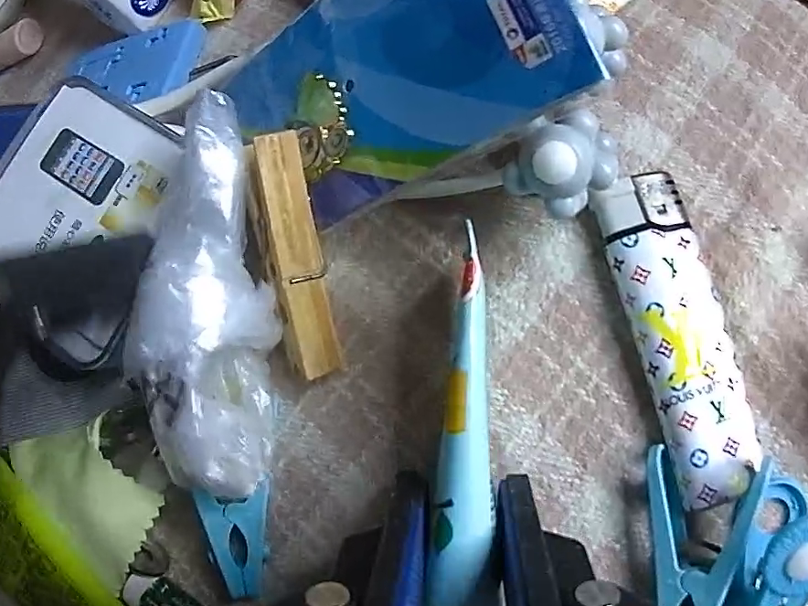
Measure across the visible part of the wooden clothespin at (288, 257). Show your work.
Physical size ≈ 1.3 cm
Opposite edges: (263, 263), (322, 250)
Size in the image = √((322 − 263)² + (263 − 250)²) = 60 px
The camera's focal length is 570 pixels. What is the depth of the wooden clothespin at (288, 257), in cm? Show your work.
Depth = focal length × physical size / size in the image = 570 × 1.3 / 60 = 12.3 cm
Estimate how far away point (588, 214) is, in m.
0.137
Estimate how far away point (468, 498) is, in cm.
10.1
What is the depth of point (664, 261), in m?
0.125
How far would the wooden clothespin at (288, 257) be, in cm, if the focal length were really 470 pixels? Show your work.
Depth = focal length × physical size / size in the image = 470 × 1.3 / 60 = 10.2 cm
